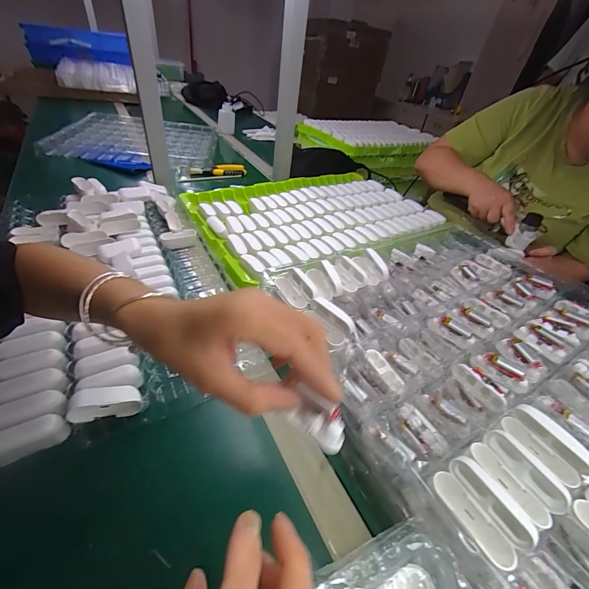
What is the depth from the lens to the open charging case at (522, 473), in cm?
24.3
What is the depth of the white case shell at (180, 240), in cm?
56.2
